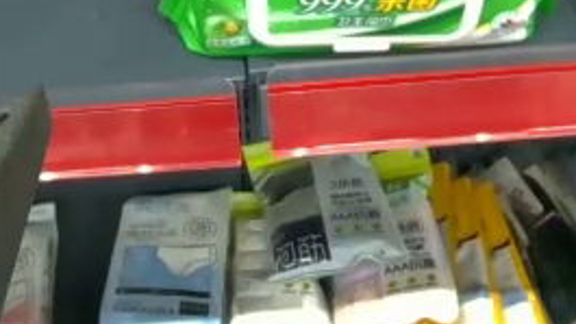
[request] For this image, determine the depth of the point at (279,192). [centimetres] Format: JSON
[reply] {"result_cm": 76.2}
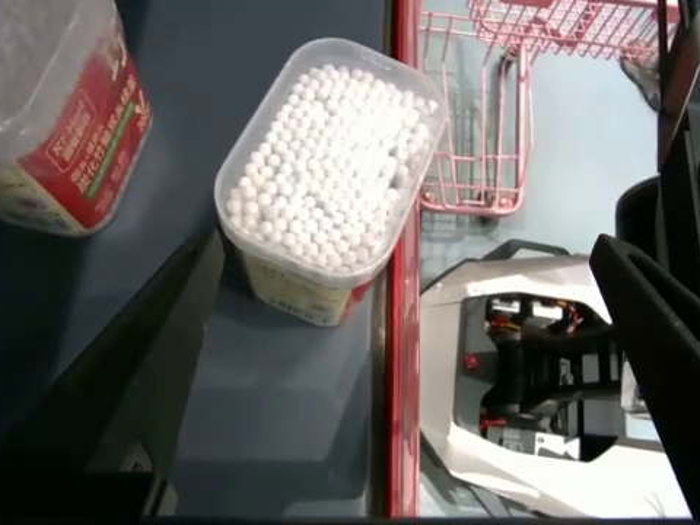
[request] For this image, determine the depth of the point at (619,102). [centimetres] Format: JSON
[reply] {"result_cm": 146.6}
